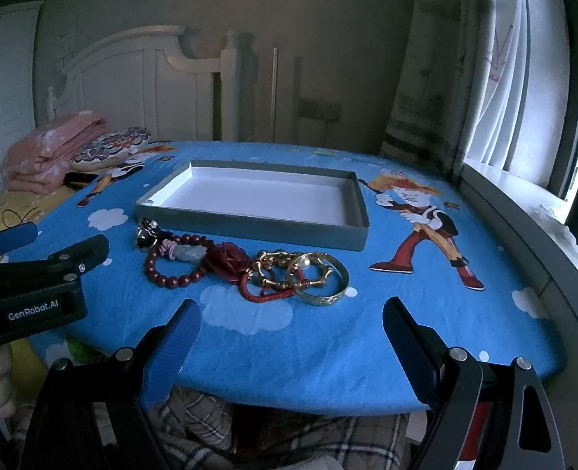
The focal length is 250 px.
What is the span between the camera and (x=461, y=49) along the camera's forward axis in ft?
1.425

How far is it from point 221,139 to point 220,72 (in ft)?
1.038

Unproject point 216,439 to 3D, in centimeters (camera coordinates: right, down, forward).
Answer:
(-19.0, 53.0, 48.3)

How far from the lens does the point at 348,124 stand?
3.317 feet

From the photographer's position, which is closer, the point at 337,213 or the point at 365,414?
the point at 365,414

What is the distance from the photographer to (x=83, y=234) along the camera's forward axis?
28.5 cm

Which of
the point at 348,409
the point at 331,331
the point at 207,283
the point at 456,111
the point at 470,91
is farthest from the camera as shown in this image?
the point at 456,111

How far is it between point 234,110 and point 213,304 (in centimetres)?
102.1

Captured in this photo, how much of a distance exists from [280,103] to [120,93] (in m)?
0.892

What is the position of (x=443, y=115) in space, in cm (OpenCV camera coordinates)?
(47.6, -37.0, 62.0)

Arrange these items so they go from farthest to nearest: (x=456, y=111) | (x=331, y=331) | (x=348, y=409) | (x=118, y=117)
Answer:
(x=118, y=117) → (x=456, y=111) → (x=331, y=331) → (x=348, y=409)

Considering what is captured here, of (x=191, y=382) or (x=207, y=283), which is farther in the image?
(x=207, y=283)

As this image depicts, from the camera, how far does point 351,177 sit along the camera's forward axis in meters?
0.411

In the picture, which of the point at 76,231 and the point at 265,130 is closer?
the point at 76,231

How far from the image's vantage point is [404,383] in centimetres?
15.7

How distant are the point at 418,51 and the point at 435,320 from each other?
82.1 cm

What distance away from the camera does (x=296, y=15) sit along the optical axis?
775 millimetres

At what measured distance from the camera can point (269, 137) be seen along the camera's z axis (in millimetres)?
1084

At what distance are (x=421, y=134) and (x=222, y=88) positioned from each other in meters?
0.818

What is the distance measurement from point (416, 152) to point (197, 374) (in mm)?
813

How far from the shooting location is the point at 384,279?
9.93 inches

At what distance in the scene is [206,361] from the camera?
16.8 centimetres

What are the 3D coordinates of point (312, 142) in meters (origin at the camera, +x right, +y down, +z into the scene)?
(0.105, -0.408, 1.076)
